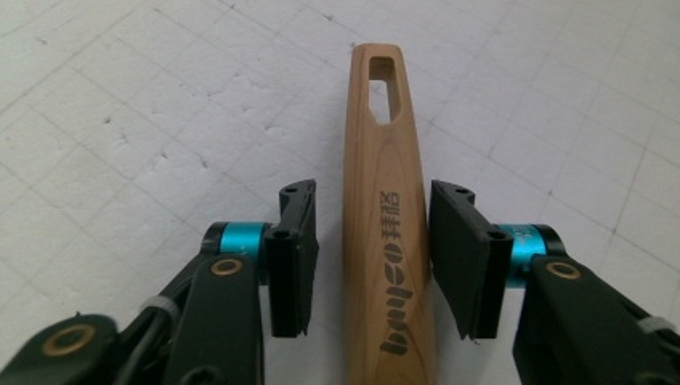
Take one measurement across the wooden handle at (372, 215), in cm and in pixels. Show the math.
Actual size ≈ 2.1 cm
Edge pixels: (343, 216), (424, 214)
Apparent size = √((424 − 343)² + (216 − 214)²) = 81 px
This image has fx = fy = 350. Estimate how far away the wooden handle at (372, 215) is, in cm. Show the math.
Distance = focal length × actual size / apparent size = 350 × 2.1 / 81 = 9.1 cm
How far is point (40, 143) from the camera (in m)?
0.118
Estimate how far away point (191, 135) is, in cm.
12.2
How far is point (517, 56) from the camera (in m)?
0.143
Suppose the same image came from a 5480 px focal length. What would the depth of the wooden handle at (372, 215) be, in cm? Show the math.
Distance = focal length × actual size / apparent size = 5480 × 2.1 / 81 = 142.1 cm
